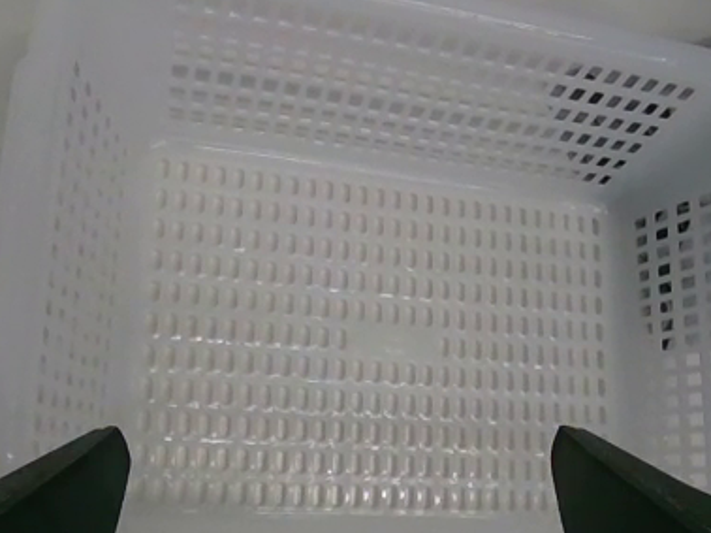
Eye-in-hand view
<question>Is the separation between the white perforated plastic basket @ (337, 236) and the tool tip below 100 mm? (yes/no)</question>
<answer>no</answer>
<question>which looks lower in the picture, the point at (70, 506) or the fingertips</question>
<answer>the point at (70, 506)</answer>
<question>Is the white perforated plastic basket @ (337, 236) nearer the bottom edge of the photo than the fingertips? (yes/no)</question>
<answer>no</answer>
